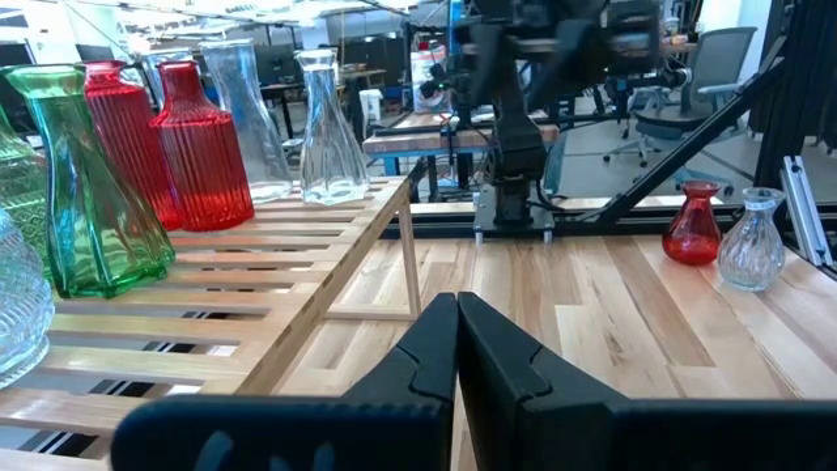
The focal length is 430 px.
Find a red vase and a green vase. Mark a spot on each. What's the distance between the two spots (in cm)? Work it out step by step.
Red vase: pixel (693, 234), depth ~ 54.3 cm
Green vase: pixel (109, 246), depth ~ 24.7 cm
Difference across the image ~ 53.6 cm
Depth difference = 54.3 - 24.7 = 29.6 cm
Straight-line distance = sqrt(difference across the image**2 + depth difference**2) = sqrt(53.6**2 + 29.6**2) = 61.2 cm
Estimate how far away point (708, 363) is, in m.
0.38
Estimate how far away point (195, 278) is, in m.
0.26
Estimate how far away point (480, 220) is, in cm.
70.8
